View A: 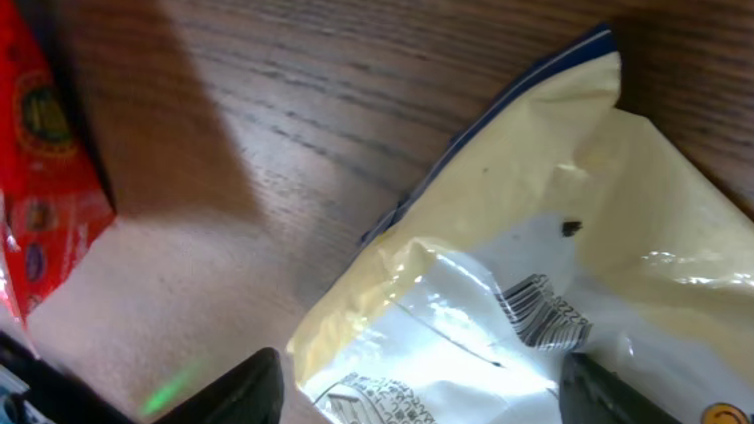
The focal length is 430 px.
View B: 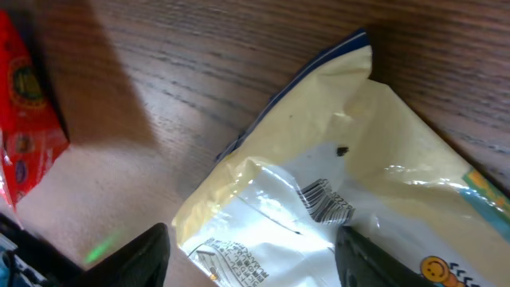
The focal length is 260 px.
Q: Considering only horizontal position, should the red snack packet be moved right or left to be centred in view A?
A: right
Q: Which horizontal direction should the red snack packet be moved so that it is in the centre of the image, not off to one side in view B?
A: right
